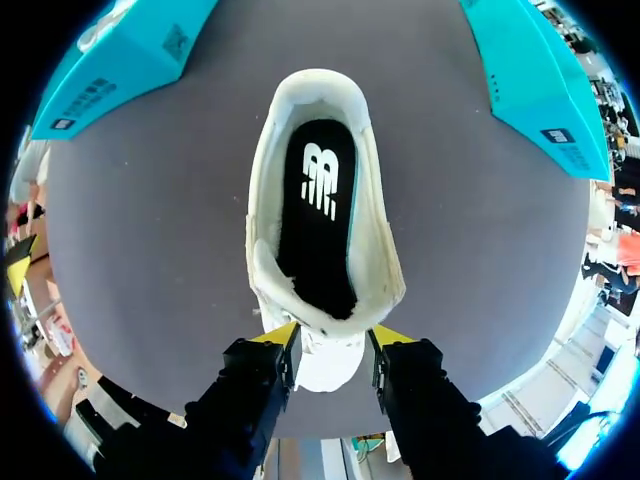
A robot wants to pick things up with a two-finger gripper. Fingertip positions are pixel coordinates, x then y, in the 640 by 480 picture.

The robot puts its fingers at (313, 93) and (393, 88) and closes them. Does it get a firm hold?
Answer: No

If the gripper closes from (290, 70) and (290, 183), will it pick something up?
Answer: Yes

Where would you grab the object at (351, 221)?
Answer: [[251, 156], [381, 176]]

